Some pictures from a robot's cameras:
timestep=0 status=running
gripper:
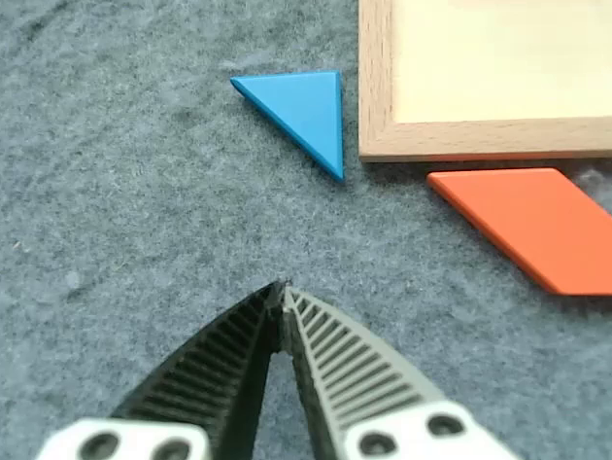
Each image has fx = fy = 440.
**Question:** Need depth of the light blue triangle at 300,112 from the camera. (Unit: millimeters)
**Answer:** 132

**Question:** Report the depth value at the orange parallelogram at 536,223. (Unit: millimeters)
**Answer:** 121

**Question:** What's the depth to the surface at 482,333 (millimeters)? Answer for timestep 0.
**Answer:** 128

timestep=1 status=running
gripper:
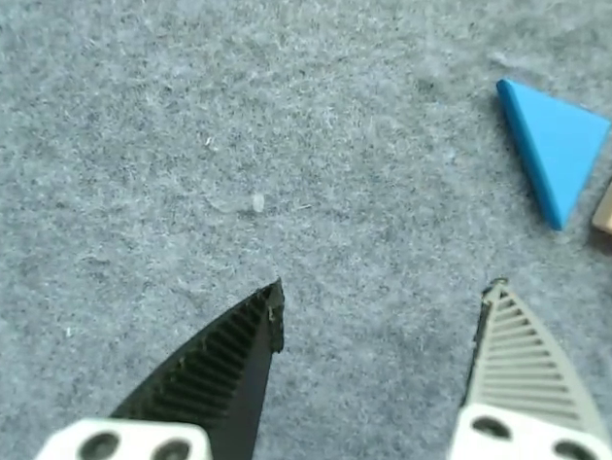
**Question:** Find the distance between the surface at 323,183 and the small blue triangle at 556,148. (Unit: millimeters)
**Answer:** 69

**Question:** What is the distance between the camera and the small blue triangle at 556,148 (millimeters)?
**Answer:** 127

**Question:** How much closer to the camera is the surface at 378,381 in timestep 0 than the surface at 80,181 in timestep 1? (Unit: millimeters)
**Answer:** 62

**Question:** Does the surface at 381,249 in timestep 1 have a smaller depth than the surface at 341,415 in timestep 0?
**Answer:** No.

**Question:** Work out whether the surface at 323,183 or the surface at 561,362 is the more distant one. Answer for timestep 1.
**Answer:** surface at 323,183

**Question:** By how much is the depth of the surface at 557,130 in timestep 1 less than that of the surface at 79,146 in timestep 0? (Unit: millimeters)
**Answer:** 25

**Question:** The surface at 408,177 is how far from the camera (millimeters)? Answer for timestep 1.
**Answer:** 140

